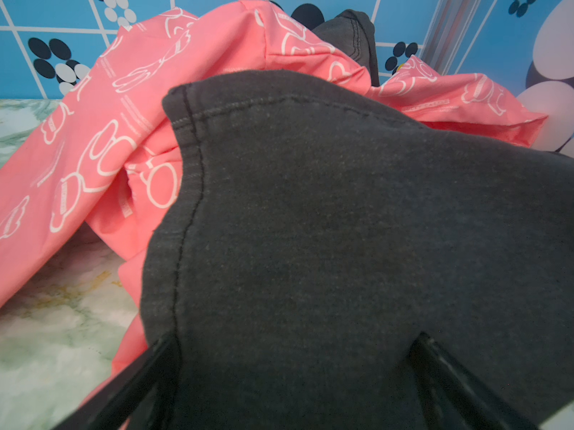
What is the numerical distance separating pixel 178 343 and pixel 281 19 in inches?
7.33

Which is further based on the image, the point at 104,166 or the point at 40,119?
the point at 40,119

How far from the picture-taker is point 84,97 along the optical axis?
0.591 ft

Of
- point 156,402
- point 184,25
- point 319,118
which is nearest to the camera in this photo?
point 156,402

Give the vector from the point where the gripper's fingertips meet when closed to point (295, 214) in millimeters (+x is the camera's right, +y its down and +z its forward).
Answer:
(2, -48, -4)

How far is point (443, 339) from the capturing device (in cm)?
8.9

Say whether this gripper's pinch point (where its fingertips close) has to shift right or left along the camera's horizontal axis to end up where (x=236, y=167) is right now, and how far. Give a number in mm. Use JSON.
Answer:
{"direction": "left", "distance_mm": 20}

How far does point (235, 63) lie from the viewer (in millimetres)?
149

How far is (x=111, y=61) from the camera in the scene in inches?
7.55

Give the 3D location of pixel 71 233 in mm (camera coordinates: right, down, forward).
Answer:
(-126, 10, 143)

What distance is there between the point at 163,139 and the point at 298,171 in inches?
3.72

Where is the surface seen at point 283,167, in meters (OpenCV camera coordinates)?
(-0.001, -0.018, 0.093)

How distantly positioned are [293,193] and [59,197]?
0.486ft

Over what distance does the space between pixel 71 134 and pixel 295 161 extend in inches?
6.58

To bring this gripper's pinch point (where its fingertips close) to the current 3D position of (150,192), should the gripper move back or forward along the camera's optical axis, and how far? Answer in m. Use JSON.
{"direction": "forward", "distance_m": 0.044}

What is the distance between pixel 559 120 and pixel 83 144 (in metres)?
0.427

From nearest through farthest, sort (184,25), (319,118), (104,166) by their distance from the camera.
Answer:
1. (319,118)
2. (104,166)
3. (184,25)

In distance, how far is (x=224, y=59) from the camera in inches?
5.78

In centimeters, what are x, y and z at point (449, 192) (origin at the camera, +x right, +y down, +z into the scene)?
(6.7, -0.9, 9.8)

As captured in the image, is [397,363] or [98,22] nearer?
[397,363]

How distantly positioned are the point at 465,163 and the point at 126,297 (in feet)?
0.713

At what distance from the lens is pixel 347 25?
303 mm

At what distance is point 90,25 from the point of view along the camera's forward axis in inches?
12.91

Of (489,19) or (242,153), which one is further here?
(489,19)

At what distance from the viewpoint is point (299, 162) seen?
0.304 ft

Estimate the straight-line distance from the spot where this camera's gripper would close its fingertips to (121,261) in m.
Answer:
0.162

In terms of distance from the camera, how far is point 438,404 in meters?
0.073
